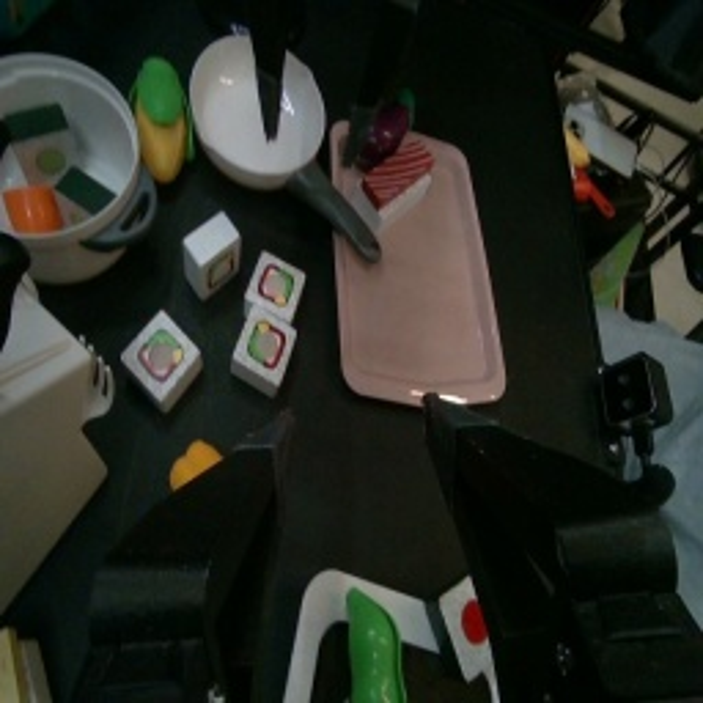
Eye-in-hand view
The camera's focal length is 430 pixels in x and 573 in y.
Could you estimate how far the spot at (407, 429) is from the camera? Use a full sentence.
From where the picture was taken, the spot at (407, 429) is about 33.5 centimetres away.

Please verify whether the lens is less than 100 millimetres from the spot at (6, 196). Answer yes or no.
no

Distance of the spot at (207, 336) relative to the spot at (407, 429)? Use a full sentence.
Measured point to point, the spot at (407, 429) and the spot at (207, 336) are 16.0 centimetres apart.

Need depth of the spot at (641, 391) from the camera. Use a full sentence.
The distance between the lens and the spot at (641, 391) is 34.9 centimetres.

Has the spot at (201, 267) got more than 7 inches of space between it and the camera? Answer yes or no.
yes

